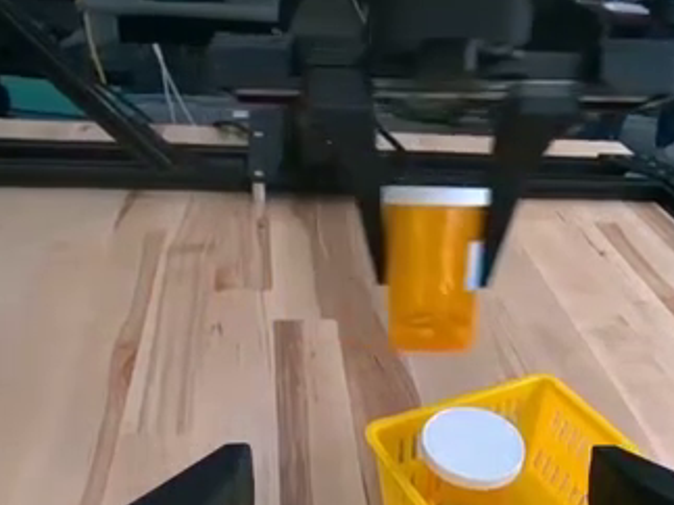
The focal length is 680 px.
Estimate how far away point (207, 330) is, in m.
0.463
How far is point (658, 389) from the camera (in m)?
0.452
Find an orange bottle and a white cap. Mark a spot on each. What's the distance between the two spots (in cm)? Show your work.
Orange bottle: at (430, 213), depth ≈ 26.8 cm
White cap: at (472, 445), depth ≈ 29.1 cm
Gap in the image plane ≈ 9.7 cm
Depth gap = 29.1 − 26.8 = 2.3 cm
Straight-line distance = √(gap in the image plane² + depth gap²) = √(9.7² + 2.3²) = 10.0 cm
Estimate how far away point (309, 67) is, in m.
0.261
